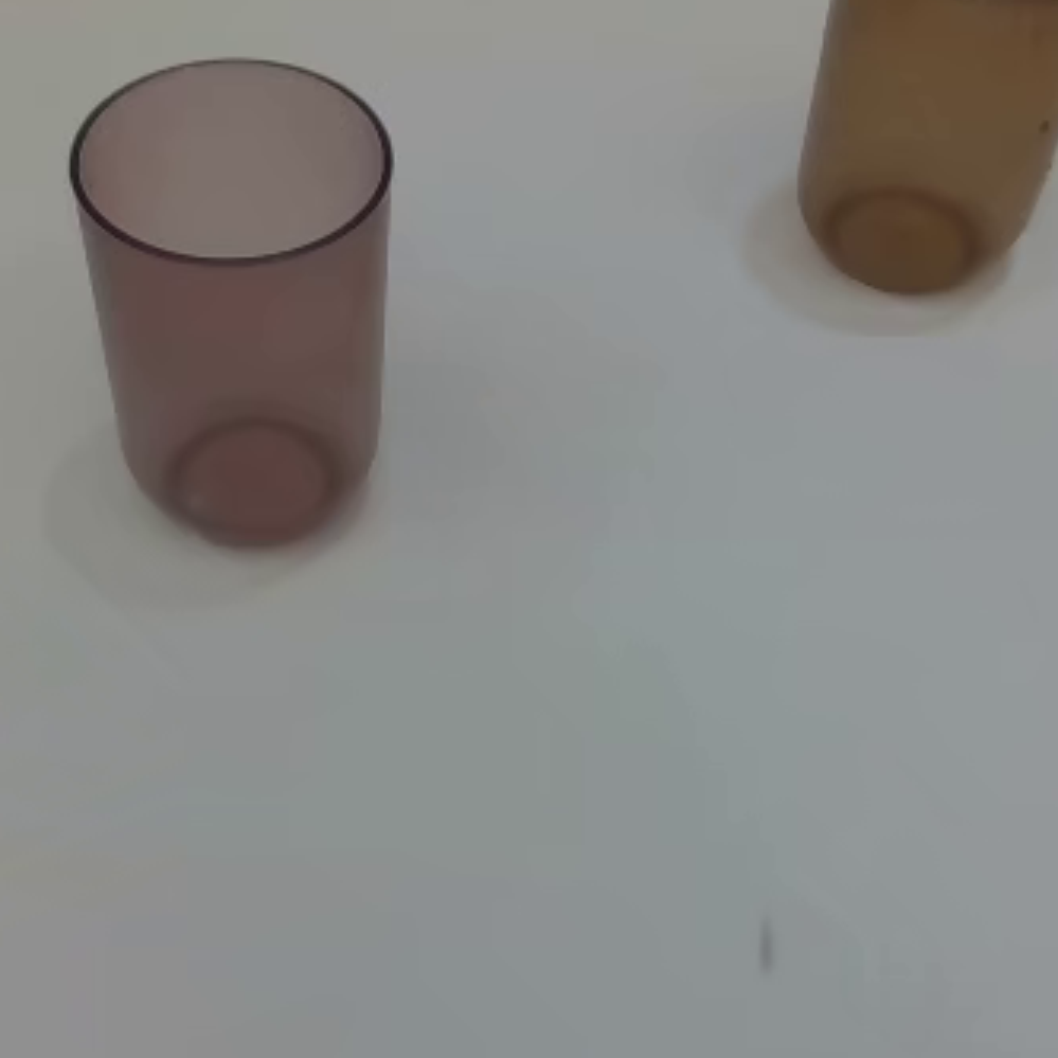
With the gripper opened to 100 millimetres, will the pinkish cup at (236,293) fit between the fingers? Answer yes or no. yes
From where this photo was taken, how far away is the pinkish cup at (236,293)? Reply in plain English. It's 377 millimetres away.
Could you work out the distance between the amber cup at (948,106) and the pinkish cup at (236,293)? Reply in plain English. 192 millimetres or so.
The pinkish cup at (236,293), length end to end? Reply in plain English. I make the pinkish cup at (236,293) about 104 millimetres.
